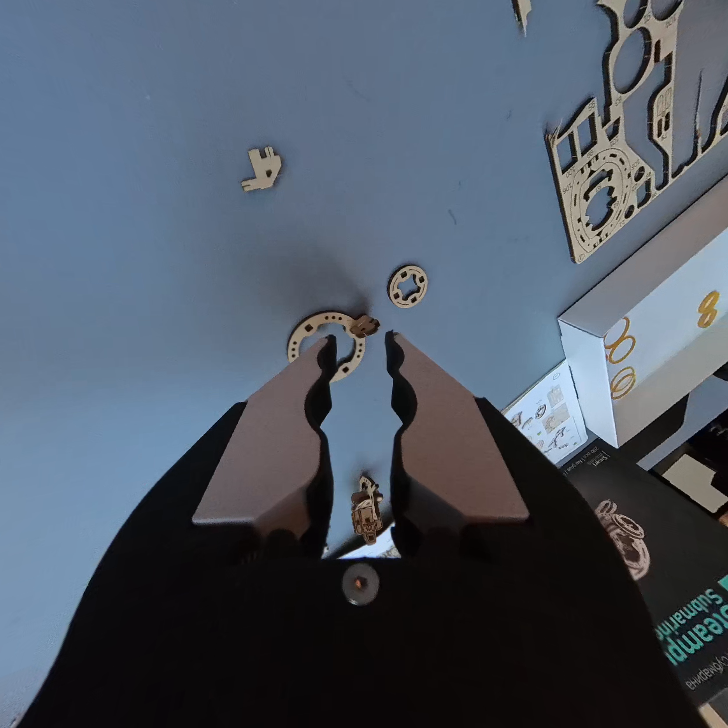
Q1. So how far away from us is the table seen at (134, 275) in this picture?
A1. 11.8cm

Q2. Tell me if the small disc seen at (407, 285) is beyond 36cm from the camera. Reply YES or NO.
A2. NO

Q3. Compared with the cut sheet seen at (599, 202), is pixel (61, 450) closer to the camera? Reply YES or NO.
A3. YES

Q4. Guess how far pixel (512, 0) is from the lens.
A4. 11.9cm

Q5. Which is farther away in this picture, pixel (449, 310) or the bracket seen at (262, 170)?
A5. pixel (449, 310)

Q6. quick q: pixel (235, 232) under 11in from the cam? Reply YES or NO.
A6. YES

